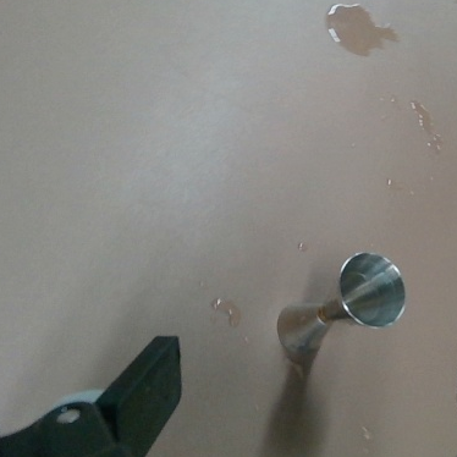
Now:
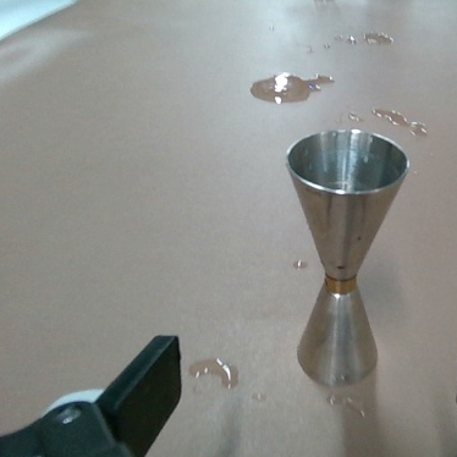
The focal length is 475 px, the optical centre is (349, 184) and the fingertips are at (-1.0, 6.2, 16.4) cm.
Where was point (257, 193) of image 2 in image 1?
[292, 160]
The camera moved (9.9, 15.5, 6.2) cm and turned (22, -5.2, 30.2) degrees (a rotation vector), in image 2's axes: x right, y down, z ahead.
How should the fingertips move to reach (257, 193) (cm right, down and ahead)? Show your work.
Match in image 1: (292, 160)
Lens distortion: small
Corrected for the turn = (292, 160) rotated by (-22, 5.2, -30.2) degrees = (377, 363)
Disparity in y = 363 - 193 = 170 px
Pixels from centre = 363 - 184 = 179 px
Depth = (focal length * move down - pixels from centre * move ahead) / disparity = (475 * 15.5 - 179 * 6.2) / 170 = (7362.5 - 1109.8) / 170 = 6252.7 / 170 = 36.8 cm
Right of the camera = (x - centre x) * depth / focal length = (257 - 349) * 36.8 / 475 = -7.1 cm
Down from the camera = (y - centre y) * depth / focal length = (193 - 184) * 36.8 / 475 = 0.7 cm
Offset = (right, down, depth) - fingertips = (-7.1, 0.7, 36.8) - (-1.0, 6.2, 16.4) = (-6.1, -5.5, 20.4) cm
Between the fingers? no
